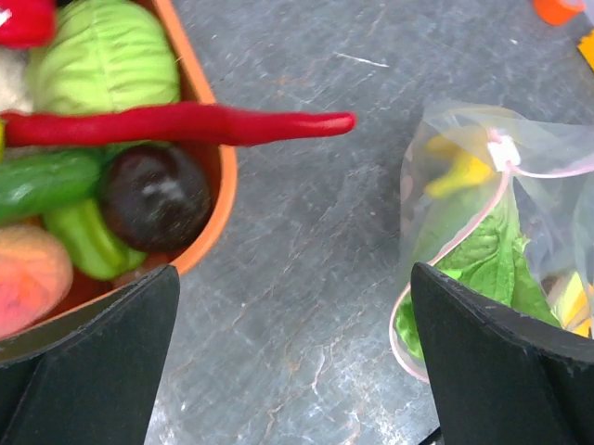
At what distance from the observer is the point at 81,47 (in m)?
0.214

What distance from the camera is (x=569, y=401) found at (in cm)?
6.2

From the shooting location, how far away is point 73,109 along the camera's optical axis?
220 millimetres

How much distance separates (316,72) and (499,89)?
24.8 centimetres

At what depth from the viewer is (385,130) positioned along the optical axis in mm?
466

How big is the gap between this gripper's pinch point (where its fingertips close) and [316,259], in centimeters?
26.9

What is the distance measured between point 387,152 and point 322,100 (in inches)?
3.74

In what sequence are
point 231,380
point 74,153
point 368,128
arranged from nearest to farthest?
point 74,153 → point 231,380 → point 368,128

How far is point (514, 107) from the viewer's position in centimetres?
51.6

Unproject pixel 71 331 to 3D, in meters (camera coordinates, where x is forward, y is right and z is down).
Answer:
(0.086, -0.049, 0.024)

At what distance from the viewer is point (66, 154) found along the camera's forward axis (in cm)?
21.8

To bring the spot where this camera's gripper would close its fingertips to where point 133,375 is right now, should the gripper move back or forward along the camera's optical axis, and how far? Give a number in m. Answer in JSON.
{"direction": "back", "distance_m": 0.042}

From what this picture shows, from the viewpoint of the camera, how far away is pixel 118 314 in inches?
3.91

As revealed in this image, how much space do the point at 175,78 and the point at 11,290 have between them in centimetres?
14.7

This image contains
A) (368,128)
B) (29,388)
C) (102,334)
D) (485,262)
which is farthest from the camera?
(368,128)

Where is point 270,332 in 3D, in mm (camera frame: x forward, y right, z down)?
(391, -26, 107)

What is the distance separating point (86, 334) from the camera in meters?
0.085

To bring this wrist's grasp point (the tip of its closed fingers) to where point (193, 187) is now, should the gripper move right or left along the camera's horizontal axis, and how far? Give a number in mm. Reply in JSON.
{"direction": "left", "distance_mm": 57}

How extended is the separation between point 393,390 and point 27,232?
0.351 meters

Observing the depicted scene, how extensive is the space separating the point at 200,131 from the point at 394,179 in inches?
12.06

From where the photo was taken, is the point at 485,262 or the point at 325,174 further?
the point at 325,174

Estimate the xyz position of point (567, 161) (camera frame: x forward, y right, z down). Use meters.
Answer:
(0.206, 0.141, -0.032)

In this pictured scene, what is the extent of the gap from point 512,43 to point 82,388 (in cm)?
63.2

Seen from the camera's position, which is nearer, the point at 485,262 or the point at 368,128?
the point at 485,262

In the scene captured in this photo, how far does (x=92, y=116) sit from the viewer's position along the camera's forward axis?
0.213m

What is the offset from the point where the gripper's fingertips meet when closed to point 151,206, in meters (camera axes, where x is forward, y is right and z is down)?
(0.063, -0.075, -0.028)

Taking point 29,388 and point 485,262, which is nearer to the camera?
point 29,388
